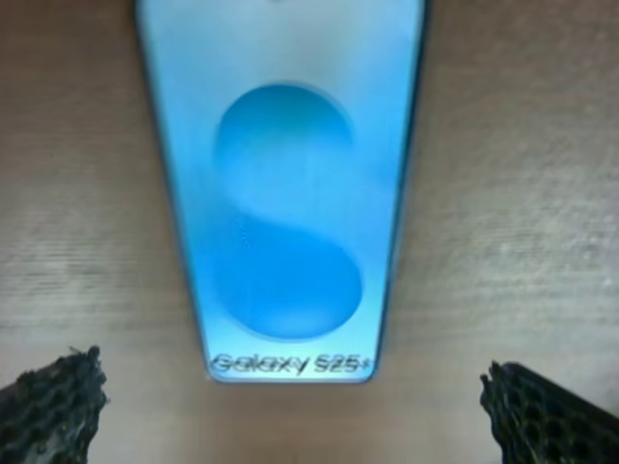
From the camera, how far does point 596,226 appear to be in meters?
0.162

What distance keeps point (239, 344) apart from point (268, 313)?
0.079ft

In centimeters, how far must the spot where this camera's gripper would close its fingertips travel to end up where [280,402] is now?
13.4

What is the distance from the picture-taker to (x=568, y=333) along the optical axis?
19.3 centimetres

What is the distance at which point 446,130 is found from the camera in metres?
0.141

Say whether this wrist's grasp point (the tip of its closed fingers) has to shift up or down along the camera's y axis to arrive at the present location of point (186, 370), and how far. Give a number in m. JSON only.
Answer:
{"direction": "down", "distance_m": 0.034}

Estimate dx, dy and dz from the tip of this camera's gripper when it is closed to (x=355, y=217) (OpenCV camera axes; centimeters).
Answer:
(1.9, -3.9, 5.9)

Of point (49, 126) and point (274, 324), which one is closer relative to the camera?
point (49, 126)

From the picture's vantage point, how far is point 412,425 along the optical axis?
0.229 metres

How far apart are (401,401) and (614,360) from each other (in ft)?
0.342

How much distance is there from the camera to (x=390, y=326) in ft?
0.619

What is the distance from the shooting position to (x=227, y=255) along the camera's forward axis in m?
0.163

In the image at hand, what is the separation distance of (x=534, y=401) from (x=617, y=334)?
148 mm

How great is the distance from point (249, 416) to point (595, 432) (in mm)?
187

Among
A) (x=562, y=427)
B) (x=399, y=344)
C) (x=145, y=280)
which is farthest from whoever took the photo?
(x=399, y=344)

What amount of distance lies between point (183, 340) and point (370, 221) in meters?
0.104

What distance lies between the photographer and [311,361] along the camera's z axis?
0.195 m

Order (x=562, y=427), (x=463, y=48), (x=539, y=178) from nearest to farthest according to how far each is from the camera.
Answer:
(x=562, y=427)
(x=463, y=48)
(x=539, y=178)

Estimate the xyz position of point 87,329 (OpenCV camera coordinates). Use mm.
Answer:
(-101, 44, 188)

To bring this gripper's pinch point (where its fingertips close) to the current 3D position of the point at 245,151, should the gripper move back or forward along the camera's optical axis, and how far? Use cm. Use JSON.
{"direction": "forward", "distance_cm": 4.5}

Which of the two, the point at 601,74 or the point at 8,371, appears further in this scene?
the point at 8,371

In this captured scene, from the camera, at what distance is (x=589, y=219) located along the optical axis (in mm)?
161

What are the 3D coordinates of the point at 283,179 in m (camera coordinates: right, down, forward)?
(-0.009, -0.018, 0.146)

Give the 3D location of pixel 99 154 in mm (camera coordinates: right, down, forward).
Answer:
(-73, -27, 144)

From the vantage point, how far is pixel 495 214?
0.159m

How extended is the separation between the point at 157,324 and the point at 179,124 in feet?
0.312
